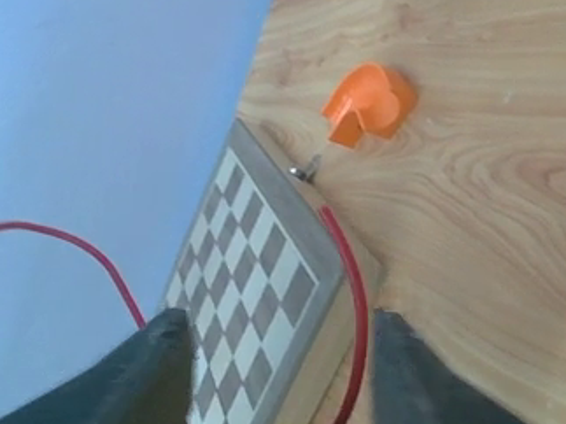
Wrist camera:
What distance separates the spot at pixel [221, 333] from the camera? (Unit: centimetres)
Depth: 53.2 centimetres.

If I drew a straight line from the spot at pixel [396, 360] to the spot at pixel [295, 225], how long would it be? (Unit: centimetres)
Best guess: 36.4 centimetres.

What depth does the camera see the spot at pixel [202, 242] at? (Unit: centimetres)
Approximately 63.4 centimetres.

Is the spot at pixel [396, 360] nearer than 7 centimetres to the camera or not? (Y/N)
N.

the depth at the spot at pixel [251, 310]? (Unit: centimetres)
Depth: 49.7 centimetres.

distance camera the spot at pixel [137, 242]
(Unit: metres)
The camera is 0.768 metres from the spot at pixel [137, 242].

